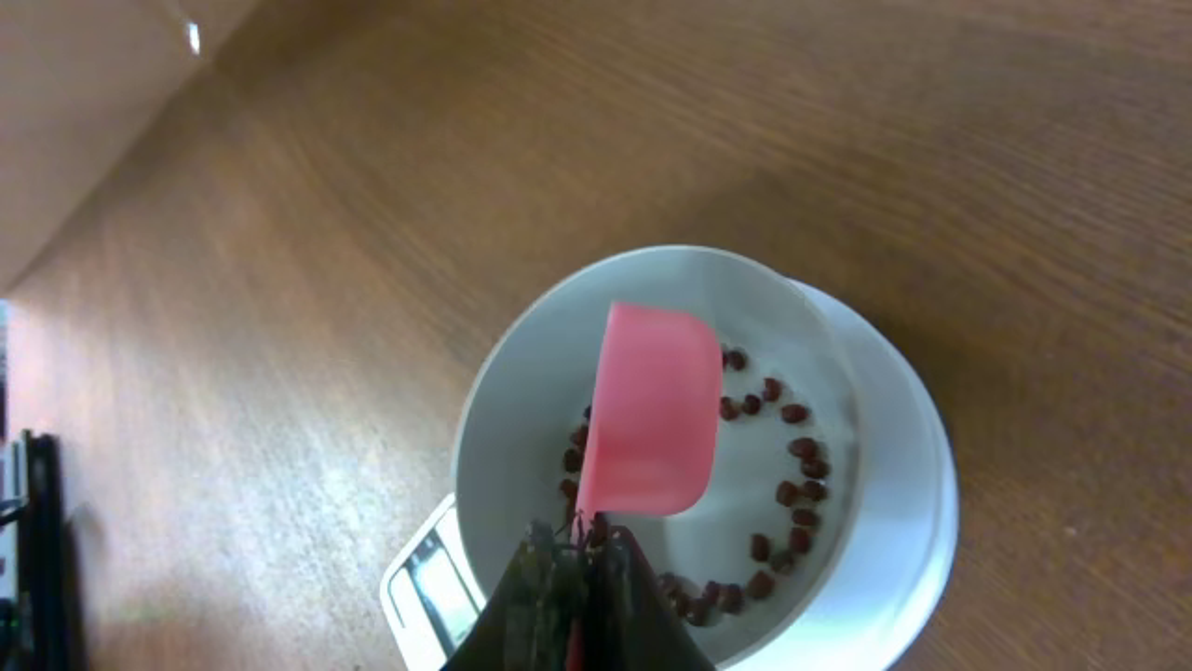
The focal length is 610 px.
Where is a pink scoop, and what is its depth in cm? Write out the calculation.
Position in the image: (656, 399)
Endpoints: (639, 514), (671, 311)
Size in pixels = sqrt((671 - 639)^2 + (514 - 311)^2) = 206 px
Real size: about 3.7 cm
Distance from the camera = focal length * real size / size in pixels = 610 * 3.7 / 206 = 11.0 cm
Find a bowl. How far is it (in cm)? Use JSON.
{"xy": [531, 390], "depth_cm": 20.9}
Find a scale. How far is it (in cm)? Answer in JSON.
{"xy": [863, 621], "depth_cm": 16.4}
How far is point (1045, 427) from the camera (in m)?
0.193
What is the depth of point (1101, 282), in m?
0.203
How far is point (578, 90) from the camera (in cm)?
37.6
